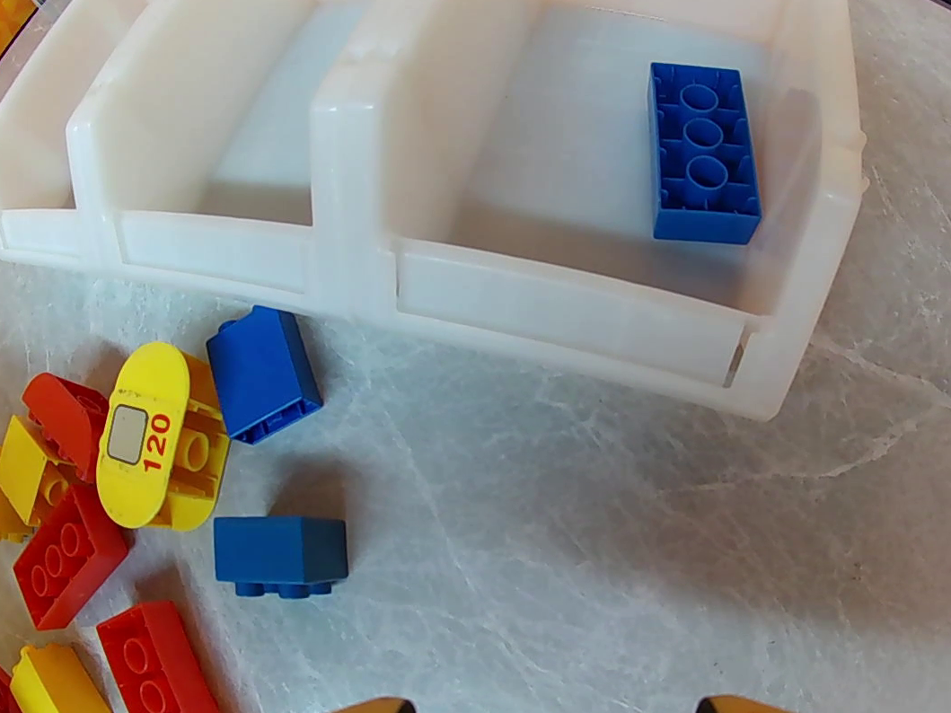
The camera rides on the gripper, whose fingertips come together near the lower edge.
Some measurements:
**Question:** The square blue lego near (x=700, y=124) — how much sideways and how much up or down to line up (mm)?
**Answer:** right 50 millimetres, up 86 millimetres

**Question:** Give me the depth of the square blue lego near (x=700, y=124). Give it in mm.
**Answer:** 174 millimetres

